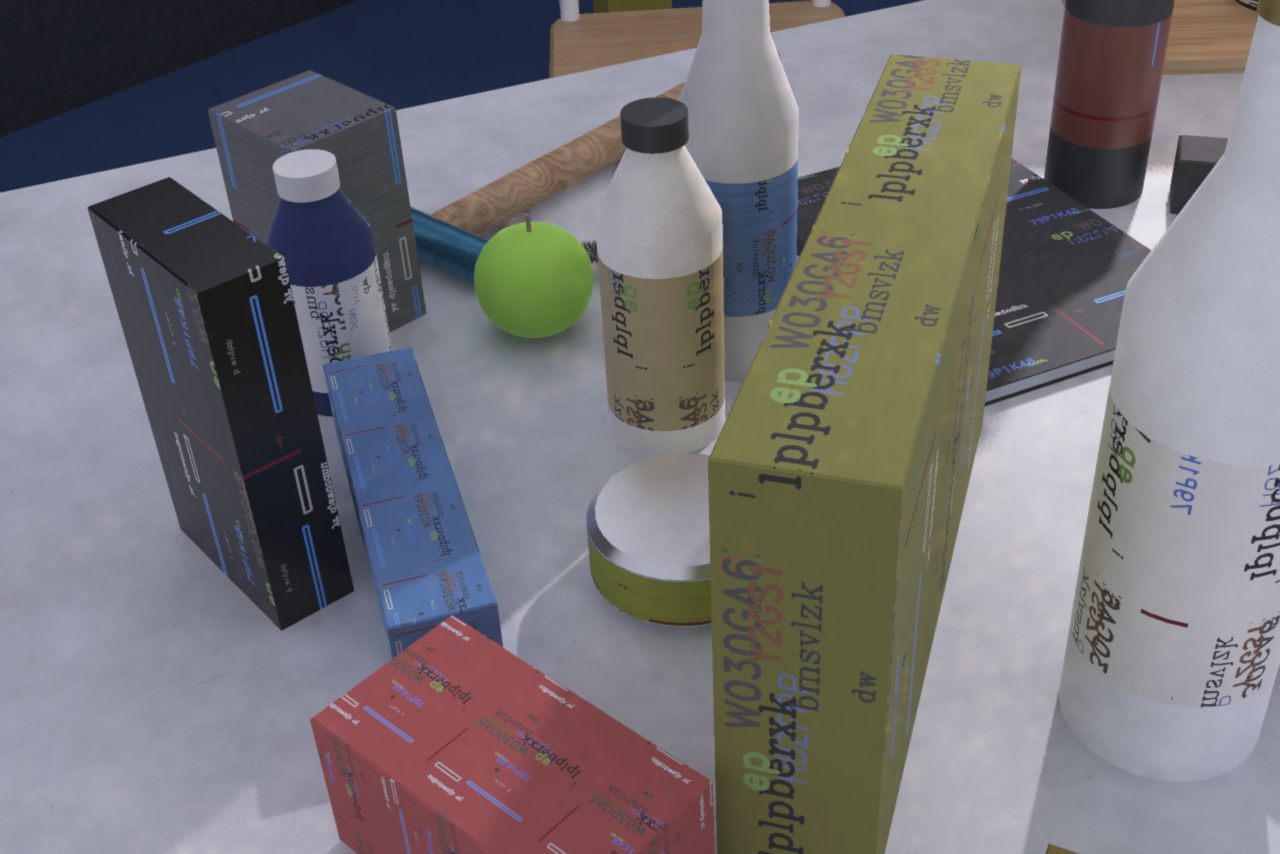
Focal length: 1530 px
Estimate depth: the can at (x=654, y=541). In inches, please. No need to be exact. 25
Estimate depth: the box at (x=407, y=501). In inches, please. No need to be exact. 26
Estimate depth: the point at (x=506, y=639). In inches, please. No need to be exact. 26
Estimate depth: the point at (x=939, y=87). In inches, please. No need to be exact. 25
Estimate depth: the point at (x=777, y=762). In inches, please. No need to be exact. 20
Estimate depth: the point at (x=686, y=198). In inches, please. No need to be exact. 27
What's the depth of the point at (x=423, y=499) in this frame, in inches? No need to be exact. 26
